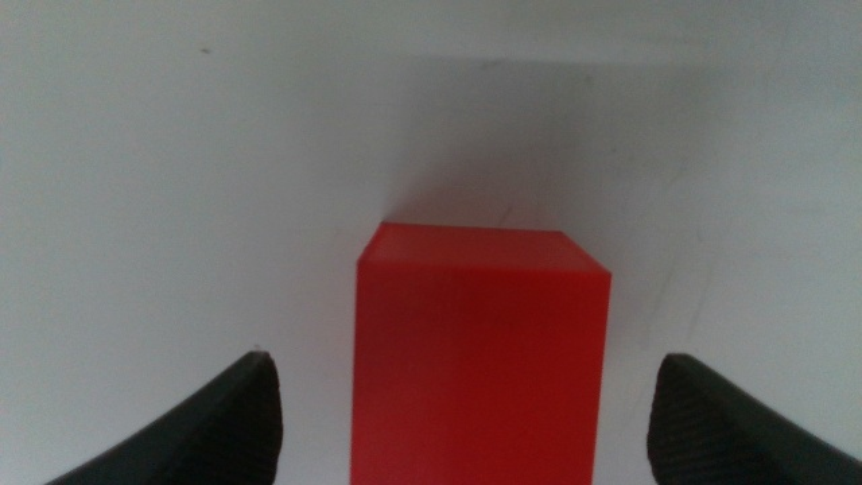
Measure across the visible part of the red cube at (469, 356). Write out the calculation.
Actual span ≈ 5.0 cm
Endpoints: (355, 353), (603, 360)
Apparent span = sqrt((603 - 355)^2 + (360 - 353)^2) = 248 px
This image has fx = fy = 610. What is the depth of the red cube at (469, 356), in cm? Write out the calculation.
Distance = focal length * actual span / apparent span = 610 * 5.0 / 248 = 12.3 cm
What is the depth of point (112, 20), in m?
0.152
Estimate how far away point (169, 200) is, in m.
0.162
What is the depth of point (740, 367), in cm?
17.1
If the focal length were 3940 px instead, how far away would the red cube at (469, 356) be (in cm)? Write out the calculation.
Distance = focal length * actual span / apparent span = 3940 * 5.0 / 248 = 79.4 cm
